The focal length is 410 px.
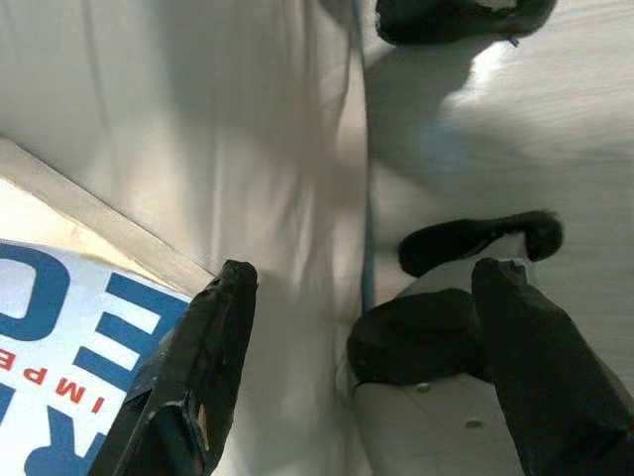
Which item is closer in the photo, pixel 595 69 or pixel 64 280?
pixel 64 280

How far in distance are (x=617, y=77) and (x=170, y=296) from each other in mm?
547

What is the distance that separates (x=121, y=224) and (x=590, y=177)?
54.7 centimetres

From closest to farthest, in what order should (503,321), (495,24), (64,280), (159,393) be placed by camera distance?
(159,393)
(503,321)
(64,280)
(495,24)

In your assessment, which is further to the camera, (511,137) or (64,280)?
(511,137)

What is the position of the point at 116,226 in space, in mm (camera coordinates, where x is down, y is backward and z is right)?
(-4, -121, -61)

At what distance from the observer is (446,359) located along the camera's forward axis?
21.1cm

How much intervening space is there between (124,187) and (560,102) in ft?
1.700

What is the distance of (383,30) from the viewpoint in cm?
46.9

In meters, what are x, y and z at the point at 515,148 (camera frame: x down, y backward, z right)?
(-0.115, -0.516, 0.246)

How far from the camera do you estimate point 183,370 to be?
6.9 centimetres

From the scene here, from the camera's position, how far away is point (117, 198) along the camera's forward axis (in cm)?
13.3

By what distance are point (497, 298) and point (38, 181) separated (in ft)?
0.428

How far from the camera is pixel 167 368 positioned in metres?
0.069

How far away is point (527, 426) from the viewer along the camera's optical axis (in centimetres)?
7.6

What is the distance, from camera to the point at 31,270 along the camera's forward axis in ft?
0.412

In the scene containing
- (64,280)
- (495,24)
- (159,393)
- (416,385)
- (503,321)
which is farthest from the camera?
(495,24)

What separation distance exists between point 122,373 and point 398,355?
0.143m

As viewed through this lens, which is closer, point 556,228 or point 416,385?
point 416,385

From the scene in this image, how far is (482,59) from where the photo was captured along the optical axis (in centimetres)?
49.6

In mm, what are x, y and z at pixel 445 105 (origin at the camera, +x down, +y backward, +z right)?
(-170, -521, 158)

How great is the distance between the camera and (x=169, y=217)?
13.8 cm

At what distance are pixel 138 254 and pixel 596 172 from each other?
21.55 inches
